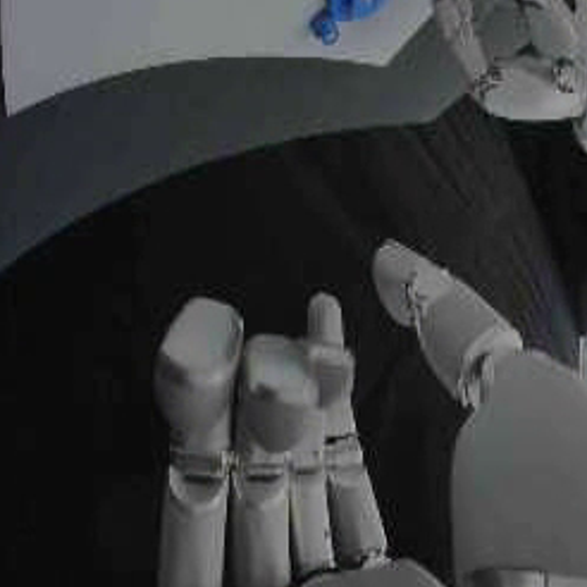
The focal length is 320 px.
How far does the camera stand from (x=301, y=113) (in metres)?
0.404

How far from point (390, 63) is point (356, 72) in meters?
0.058

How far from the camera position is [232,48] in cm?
23.8

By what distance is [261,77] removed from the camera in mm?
295

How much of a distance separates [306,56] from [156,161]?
16.1 centimetres

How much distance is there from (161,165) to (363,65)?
0.251m

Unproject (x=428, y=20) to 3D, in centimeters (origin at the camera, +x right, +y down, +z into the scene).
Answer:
(14.3, -28.4, 33.7)

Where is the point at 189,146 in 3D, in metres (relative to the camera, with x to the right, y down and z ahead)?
(-0.107, -0.118, 0.319)

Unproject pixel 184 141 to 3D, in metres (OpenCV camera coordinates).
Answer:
(-0.109, -0.118, 0.307)

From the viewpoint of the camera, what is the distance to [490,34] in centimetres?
42.9

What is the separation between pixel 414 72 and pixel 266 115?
267 mm

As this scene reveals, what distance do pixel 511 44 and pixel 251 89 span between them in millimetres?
555

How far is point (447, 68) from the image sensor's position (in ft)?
1.648

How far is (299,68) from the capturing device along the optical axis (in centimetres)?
31.4

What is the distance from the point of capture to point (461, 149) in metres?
1.602

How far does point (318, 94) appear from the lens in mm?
385

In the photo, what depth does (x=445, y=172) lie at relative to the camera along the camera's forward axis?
143.0cm

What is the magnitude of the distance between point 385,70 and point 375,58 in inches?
2.24
